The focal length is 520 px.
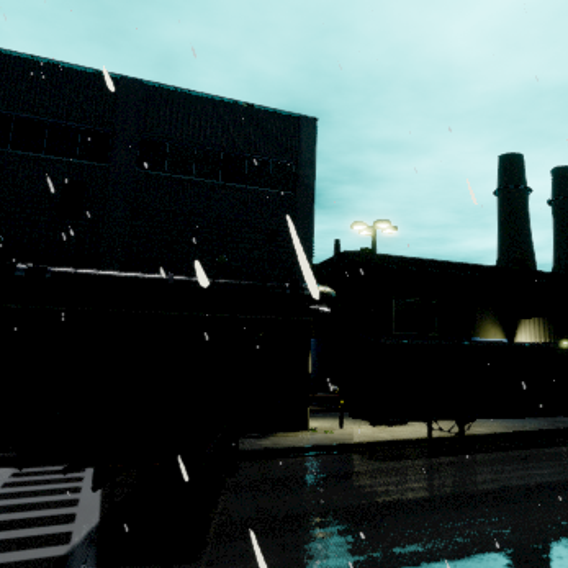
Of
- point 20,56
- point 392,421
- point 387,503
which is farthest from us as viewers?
point 20,56

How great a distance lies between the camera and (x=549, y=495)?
12377 millimetres

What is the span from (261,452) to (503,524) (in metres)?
9.92

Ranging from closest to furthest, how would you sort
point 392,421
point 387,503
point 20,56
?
point 387,503, point 392,421, point 20,56

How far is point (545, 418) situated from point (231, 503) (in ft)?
71.3

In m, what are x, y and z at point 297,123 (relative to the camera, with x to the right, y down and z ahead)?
(0.84, -8.01, 25.76)

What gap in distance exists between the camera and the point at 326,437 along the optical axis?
21.5 metres

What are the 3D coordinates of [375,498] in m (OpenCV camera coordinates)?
(2.32, 5.12, 12.75)

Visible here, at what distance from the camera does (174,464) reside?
9.51 metres

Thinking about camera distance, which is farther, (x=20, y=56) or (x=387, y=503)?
(x=20, y=56)

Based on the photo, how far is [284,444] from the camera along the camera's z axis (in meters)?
20.0

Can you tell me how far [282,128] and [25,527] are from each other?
19.2 m

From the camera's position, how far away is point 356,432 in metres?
22.8

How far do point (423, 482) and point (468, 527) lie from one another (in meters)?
4.16

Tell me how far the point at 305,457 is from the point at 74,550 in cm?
973

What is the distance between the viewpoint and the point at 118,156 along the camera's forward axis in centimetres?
2300

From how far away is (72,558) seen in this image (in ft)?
31.7

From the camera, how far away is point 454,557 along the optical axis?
342 inches

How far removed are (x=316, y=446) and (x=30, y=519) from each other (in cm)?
964

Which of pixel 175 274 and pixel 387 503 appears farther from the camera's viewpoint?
pixel 175 274

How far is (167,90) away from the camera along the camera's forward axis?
24.2 metres

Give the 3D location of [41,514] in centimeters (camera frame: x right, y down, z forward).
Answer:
(-493, 483, 1253)

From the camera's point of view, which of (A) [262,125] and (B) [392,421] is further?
(A) [262,125]
